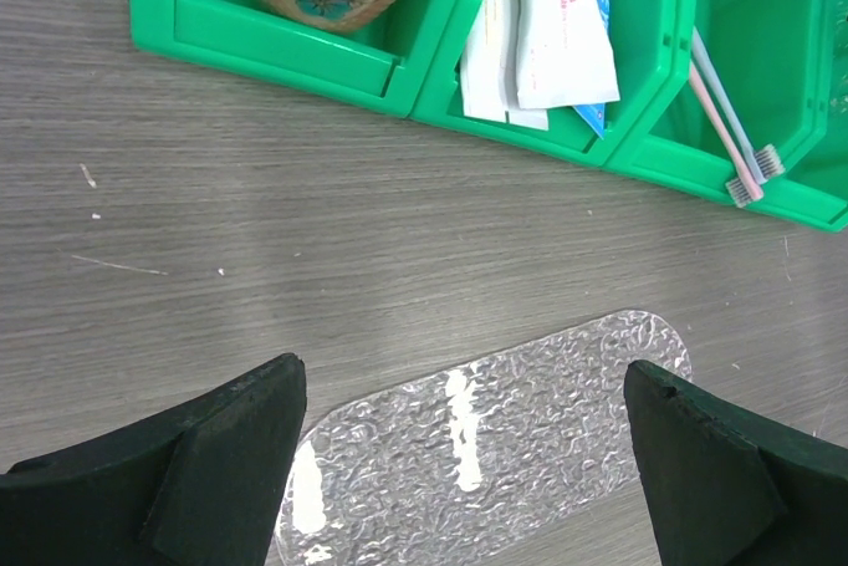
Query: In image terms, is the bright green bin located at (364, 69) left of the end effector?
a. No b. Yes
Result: b.
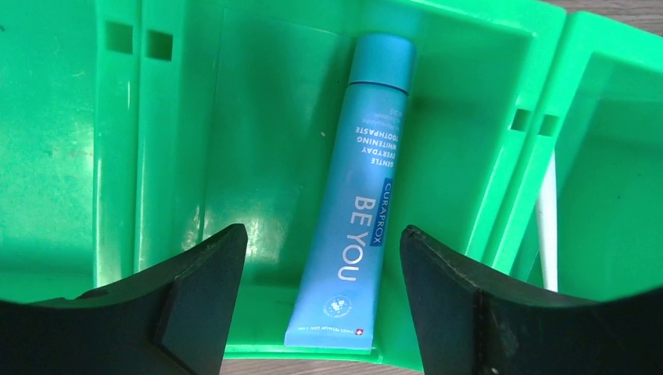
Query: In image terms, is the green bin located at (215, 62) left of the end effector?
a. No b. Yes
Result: b.
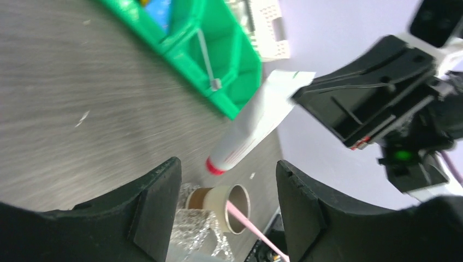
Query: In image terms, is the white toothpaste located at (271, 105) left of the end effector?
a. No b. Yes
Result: a.
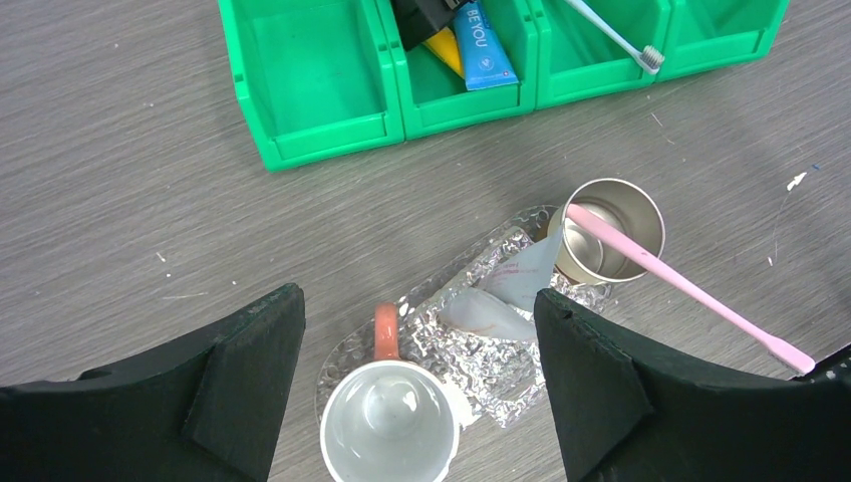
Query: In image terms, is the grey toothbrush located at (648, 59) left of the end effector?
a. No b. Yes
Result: a.
